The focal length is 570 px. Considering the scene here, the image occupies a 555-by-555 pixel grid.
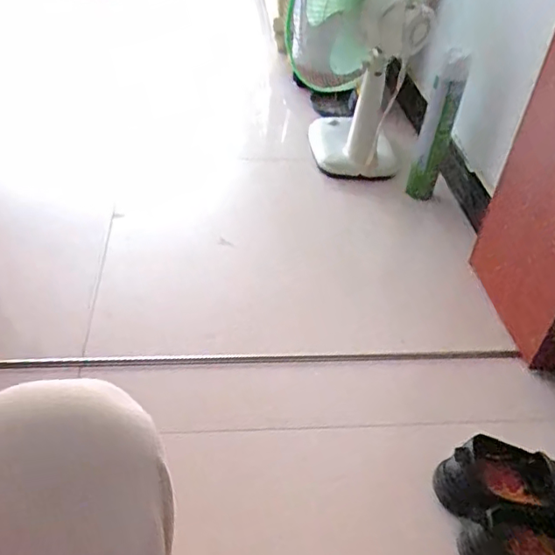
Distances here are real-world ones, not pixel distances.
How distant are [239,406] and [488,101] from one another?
0.82 meters

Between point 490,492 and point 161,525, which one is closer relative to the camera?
point 161,525

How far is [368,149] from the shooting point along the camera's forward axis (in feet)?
4.29

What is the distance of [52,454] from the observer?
349 millimetres

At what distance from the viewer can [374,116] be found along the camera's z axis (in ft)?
4.23

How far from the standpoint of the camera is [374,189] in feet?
4.60

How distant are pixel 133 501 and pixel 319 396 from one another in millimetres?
558

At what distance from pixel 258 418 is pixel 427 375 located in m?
0.28

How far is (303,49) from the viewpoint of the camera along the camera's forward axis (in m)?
1.64

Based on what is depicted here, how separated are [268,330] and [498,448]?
3.172ft

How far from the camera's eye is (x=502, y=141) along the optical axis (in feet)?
4.13

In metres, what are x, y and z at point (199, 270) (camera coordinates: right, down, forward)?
(-0.212, -0.020, 1.545)

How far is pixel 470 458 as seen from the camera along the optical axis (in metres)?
0.75

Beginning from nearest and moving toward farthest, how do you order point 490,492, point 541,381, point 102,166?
point 490,492, point 541,381, point 102,166

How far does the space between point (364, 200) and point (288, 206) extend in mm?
191

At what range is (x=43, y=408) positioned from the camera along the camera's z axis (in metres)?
0.35

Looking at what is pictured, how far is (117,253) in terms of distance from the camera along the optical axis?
1.34 meters

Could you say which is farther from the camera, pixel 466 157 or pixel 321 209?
pixel 321 209

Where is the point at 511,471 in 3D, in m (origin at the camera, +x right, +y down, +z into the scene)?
(0.307, 0.254, 0.749)

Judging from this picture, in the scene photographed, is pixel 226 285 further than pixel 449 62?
Yes

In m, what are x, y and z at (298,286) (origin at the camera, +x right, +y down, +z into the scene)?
(0.056, 0.025, 1.556)

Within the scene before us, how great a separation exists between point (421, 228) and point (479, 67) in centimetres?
41.2

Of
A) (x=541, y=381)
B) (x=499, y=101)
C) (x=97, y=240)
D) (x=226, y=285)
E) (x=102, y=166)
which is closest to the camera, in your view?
(x=541, y=381)
